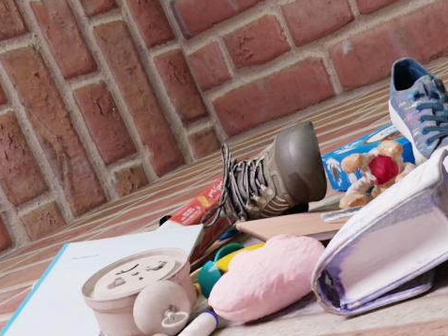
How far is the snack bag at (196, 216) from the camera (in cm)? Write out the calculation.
Opposite edges: (160, 223), (222, 180)
Real size ≈ 9.9 cm
Size in the image = sqrt((222 - 160)^2 + (223 - 180)^2) = 75 px
Focal length ≈ 860 px
Depth = focal length * real size / size in the image = 860 * 9.9 / 75 = 113.5 cm
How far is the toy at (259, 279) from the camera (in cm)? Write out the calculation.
Opposite edges: (207, 298), (323, 252)
Real size ≈ 10.8 cm
Size in the image = sqrt((323 - 207)^2 + (298 - 252)^2) = 125 px
Depth = focal length * real size / size in the image = 860 * 10.8 / 125 = 74.3 cm
